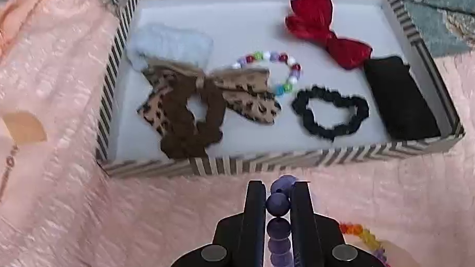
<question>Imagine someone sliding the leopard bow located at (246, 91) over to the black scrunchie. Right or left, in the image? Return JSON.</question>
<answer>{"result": "right"}</answer>
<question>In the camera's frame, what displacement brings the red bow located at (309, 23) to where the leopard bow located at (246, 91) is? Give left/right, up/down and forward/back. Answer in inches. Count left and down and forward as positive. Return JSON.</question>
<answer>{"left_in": 2.5, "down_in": 3.1, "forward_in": -2.0}</answer>
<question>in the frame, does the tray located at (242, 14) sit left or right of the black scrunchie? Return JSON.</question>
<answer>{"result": "left"}</answer>
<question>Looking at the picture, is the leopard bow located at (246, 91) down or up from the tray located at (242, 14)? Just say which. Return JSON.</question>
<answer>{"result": "down"}</answer>
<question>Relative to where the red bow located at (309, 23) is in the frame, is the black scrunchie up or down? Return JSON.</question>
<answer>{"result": "down"}</answer>
